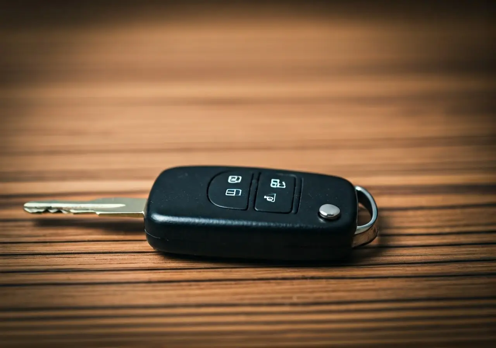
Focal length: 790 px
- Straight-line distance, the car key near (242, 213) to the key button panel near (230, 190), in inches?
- 0.5 in
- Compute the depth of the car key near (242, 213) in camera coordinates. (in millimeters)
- 258 mm
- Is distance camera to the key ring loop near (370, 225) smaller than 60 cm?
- Yes
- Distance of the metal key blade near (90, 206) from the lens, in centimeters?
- 27.6 cm
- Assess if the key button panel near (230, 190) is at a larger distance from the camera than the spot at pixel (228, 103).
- No
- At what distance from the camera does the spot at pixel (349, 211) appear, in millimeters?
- 260 mm
